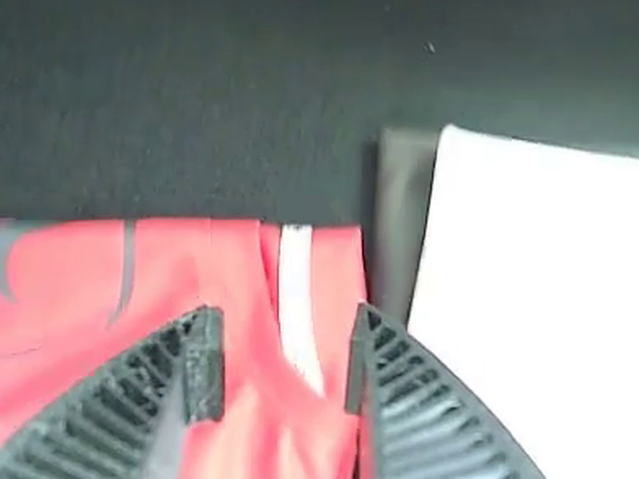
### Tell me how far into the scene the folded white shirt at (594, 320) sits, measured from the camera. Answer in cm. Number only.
27.7

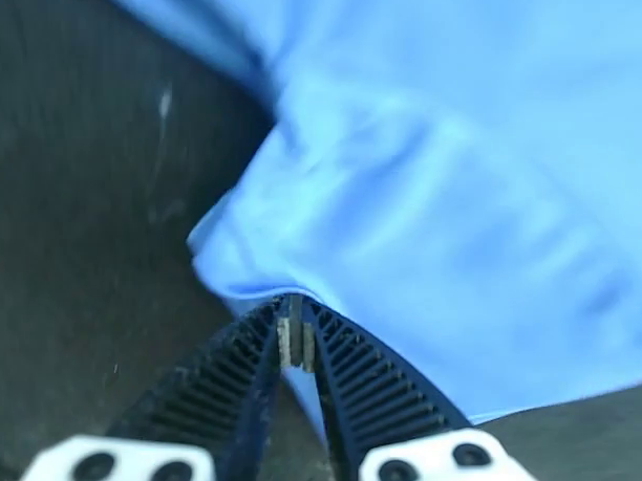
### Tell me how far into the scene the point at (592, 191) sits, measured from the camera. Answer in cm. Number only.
13.9

